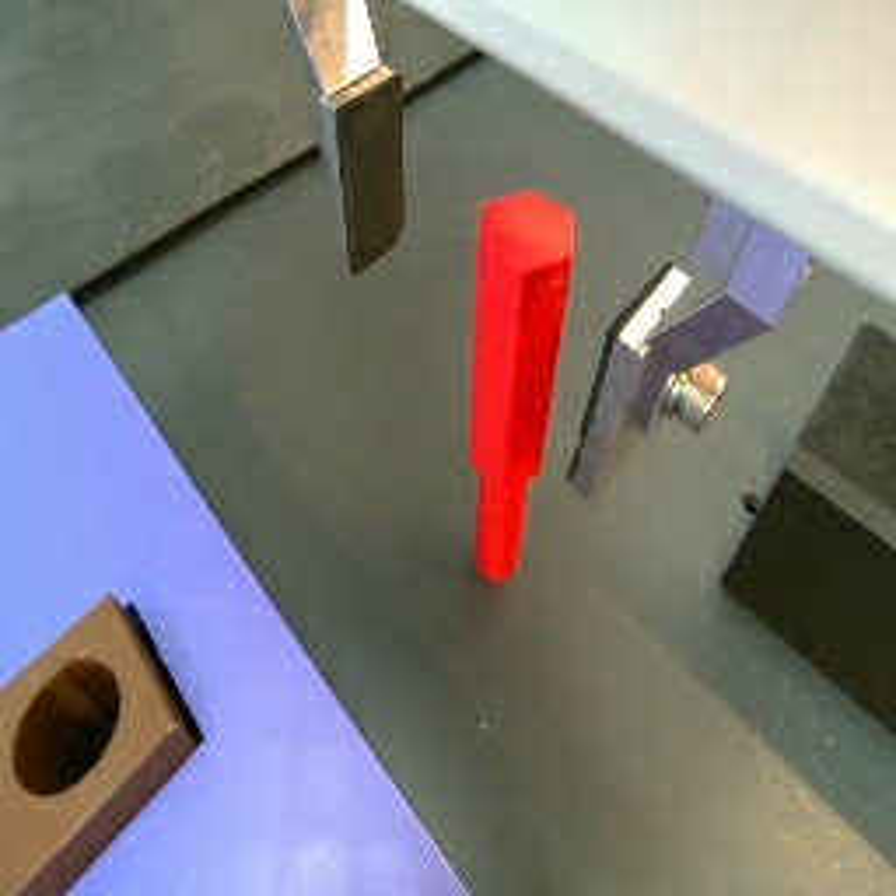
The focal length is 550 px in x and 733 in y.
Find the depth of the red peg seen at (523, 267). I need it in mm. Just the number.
109

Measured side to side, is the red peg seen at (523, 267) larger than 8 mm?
Yes.

